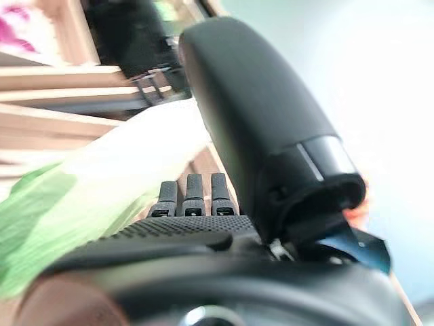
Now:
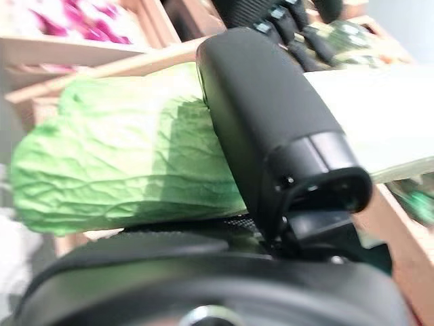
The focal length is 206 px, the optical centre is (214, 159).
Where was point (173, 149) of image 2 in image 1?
out of view
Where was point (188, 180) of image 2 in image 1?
out of view
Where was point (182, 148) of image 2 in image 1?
out of view
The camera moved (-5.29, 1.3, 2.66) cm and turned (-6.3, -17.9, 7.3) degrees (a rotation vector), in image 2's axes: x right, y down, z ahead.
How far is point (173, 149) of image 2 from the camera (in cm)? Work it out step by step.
In image 1: out of view, so can't triangulate
Depth by eye ≈ 8.1 cm
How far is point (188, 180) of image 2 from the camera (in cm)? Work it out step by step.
In image 1: out of view, so can't triangulate
Depth by eye ≈ 8.0 cm
